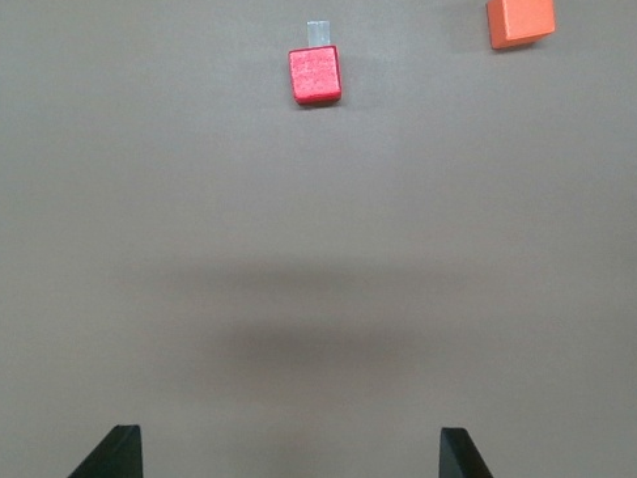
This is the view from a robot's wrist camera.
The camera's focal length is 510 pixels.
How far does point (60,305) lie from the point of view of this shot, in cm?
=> About 63.0 cm.
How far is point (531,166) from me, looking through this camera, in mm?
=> About 582 mm.
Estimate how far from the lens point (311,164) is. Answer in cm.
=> About 59.0 cm.
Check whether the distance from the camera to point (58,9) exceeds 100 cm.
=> Nope.
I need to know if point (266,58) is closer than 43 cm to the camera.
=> Nope.
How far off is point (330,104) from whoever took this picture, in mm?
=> About 577 mm.
